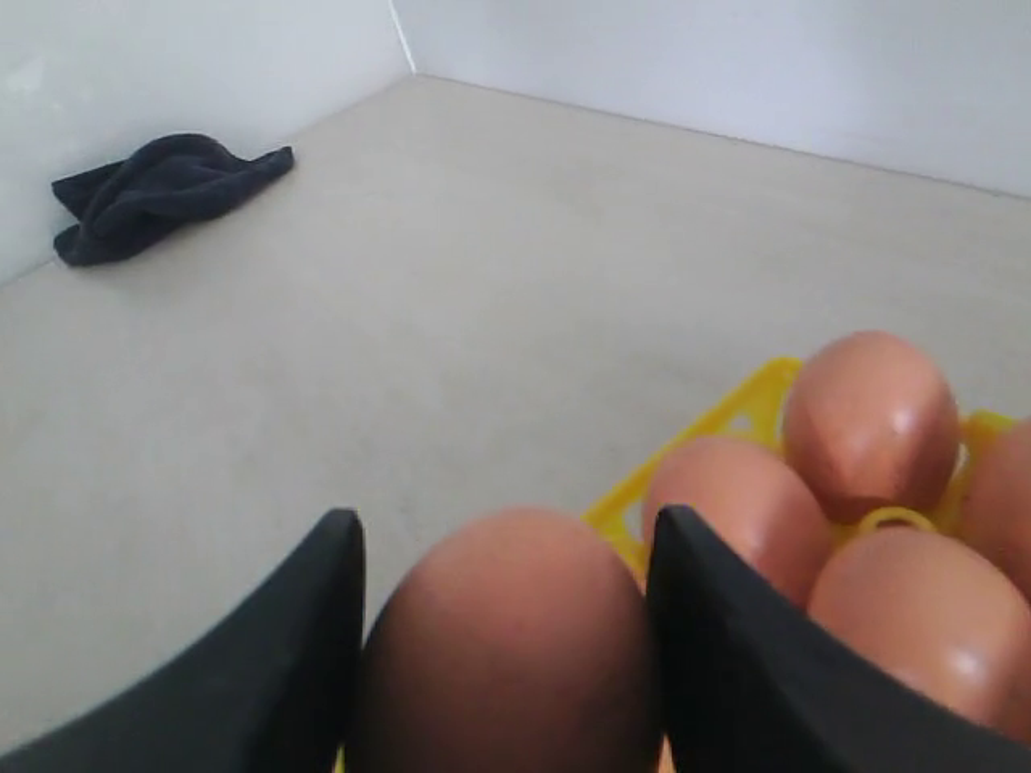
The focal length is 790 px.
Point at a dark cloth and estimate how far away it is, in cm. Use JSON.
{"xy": [163, 184], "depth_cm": 66.7}
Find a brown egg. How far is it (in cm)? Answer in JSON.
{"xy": [508, 646], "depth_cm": 9.2}
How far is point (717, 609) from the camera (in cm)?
9.0
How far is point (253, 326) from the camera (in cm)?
49.8
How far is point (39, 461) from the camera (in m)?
0.45
